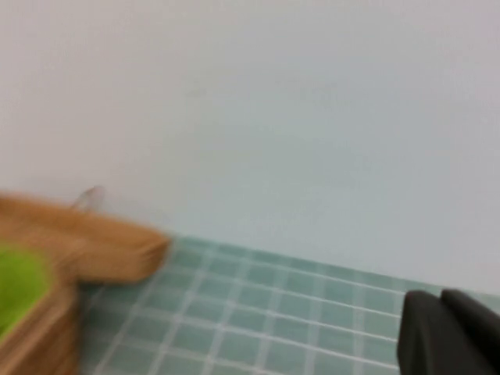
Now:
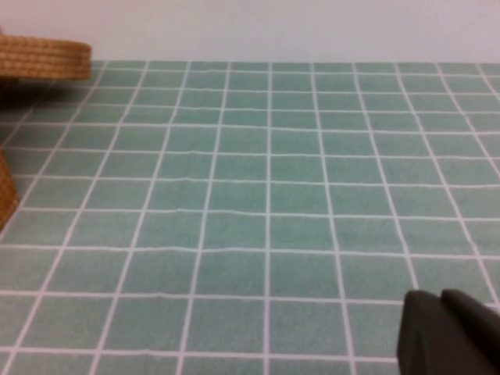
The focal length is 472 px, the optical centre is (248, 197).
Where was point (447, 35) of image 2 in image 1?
out of view
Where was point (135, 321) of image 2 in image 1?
out of view
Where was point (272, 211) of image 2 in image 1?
out of view
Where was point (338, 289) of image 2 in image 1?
out of view
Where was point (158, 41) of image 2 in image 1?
[225, 227]
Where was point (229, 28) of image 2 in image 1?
[289, 229]
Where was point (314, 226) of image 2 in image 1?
out of view
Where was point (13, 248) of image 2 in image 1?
out of view
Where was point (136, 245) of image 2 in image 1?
out of view
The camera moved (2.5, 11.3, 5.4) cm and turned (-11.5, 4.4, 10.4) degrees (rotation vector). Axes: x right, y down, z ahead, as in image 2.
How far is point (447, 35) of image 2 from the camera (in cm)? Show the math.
Match in image 1: out of view, so can't triangulate
Estimated depth ≈ 58.3 cm
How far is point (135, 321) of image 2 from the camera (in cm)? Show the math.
Match in image 1: out of view, so can't triangulate
Estimated depth ≈ 28.8 cm
